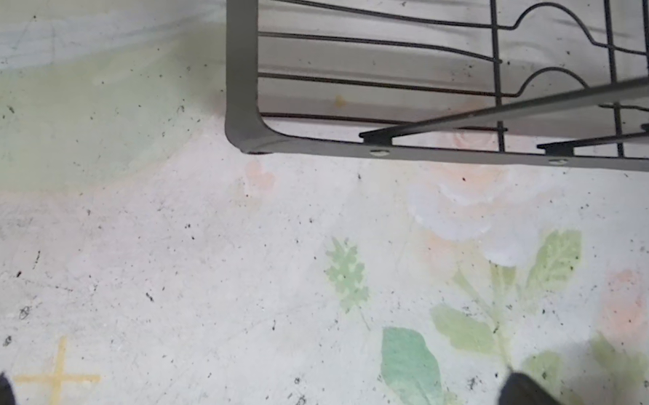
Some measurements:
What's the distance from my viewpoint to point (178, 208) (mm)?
223 mm
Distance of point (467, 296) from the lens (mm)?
297 mm
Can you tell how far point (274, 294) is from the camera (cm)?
24.5 cm
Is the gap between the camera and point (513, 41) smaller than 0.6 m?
yes
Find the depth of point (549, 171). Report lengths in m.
0.325 m
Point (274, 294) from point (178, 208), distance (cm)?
6.1 cm
